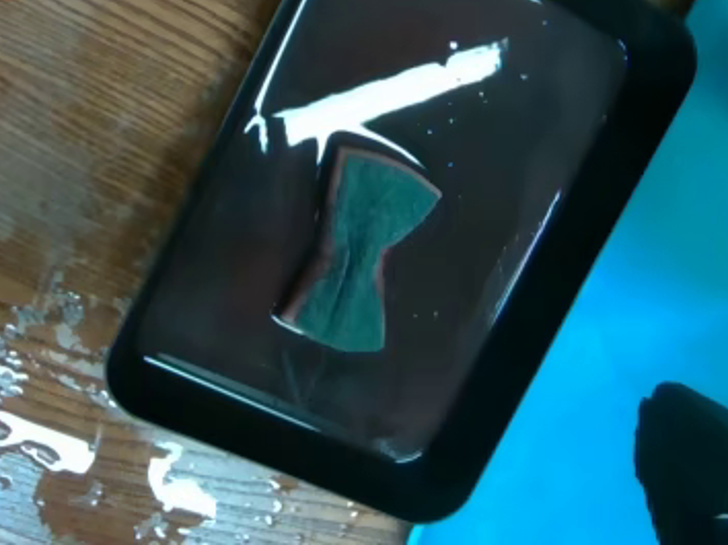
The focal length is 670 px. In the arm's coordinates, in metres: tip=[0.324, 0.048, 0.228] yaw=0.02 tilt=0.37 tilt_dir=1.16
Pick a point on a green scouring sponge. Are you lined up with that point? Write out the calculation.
Green scouring sponge: at (381, 194)
Going straight down, the gripper lands at: (238, 188)
Error right in the image ~ 0.064 m
Error up in the image ~ 0.001 m
Image right, in the arm's axes = (cos(yaw), sin(yaw)) = (cos(0.02), sin(0.02)) = (1.000, 0.020)
Image up, in the arm's axes = (-sin(yaw), cos(yaw)) = (-0.020, 1.000)
Move = error right * image right + error up * image up = 0.064 * (1.000, 0.020) + 0.001 * (-0.020, 1.000) = (0.064, 0.002) m
New position = tip + move = (0.324, 0.048) + (0.064, 0.002) = (0.388, 0.050) m
Distance to move = sqrt(0.064**2 + 0.002**2) = 0.064 m
Lined up (within 0.02 m)? 0.064 >= 0.02, so no
